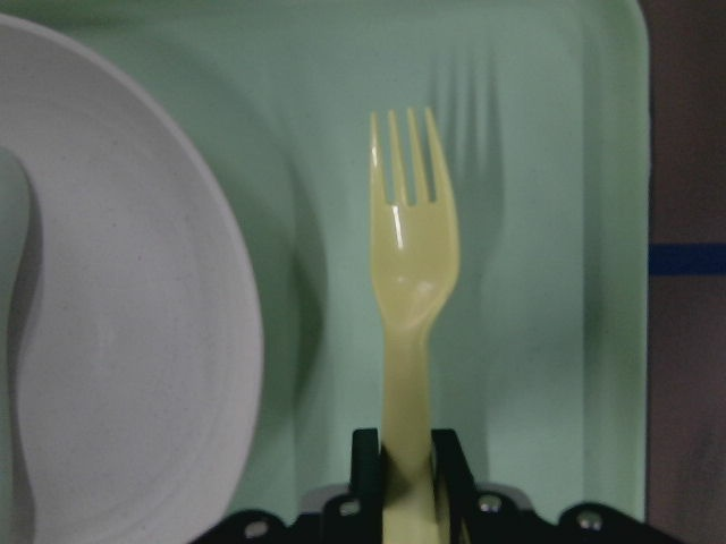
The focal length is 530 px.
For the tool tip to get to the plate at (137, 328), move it 91 mm to the left, 37 mm up and 24 mm forward.
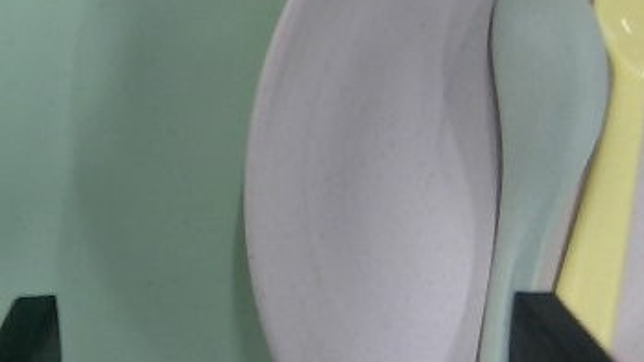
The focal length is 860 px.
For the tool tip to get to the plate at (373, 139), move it 26 mm to the right, 21 mm up and 69 mm forward.
